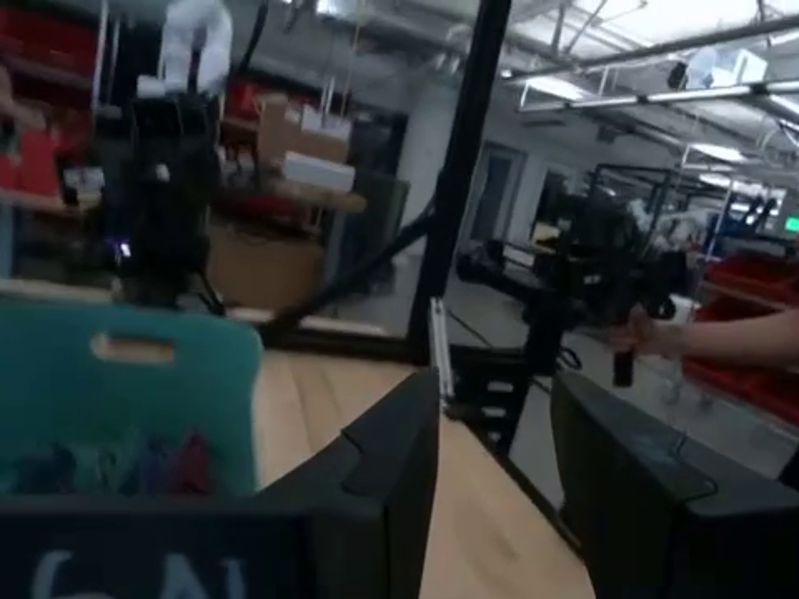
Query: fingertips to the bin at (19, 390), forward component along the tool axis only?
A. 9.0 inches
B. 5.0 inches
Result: A.
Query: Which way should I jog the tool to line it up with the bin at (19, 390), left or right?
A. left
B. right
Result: A.
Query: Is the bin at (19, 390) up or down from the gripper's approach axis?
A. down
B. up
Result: A.
